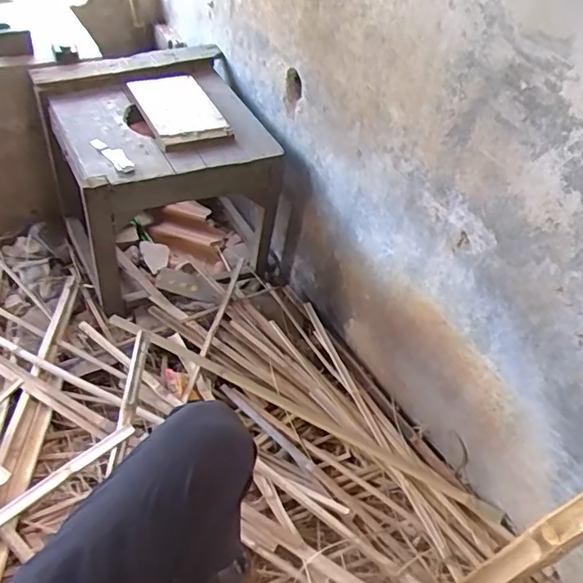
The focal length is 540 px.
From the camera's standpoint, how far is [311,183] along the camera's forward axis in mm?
1194

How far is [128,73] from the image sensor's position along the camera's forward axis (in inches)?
45.11

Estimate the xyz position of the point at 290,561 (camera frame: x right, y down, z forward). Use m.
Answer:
(-0.002, 0.463, 0.920)

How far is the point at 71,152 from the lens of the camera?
3.386ft

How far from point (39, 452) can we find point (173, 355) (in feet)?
1.043

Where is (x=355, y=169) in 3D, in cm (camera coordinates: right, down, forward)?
(12.1, -23.2, 102.3)

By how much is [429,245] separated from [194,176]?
0.462 metres

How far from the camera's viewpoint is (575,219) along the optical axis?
677 mm

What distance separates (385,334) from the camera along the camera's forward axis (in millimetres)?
1126

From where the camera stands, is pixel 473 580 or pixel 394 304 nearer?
pixel 473 580

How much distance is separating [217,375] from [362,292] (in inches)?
13.96

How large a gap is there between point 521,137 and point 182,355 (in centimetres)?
79.1

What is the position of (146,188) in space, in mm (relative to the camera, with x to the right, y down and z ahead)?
(-274, -196, 1017)

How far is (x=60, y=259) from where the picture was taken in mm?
1314

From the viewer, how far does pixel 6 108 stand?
112.1 centimetres

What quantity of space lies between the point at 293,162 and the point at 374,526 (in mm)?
760

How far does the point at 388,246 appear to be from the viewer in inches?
39.69

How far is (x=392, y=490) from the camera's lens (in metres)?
1.049

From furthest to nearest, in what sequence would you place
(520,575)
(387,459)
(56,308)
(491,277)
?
(56,308)
(387,459)
(491,277)
(520,575)

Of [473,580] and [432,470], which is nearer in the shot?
[473,580]

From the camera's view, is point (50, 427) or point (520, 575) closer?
point (520, 575)

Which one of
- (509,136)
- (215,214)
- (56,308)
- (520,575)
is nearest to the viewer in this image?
(520,575)

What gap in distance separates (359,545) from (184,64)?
105.2 centimetres
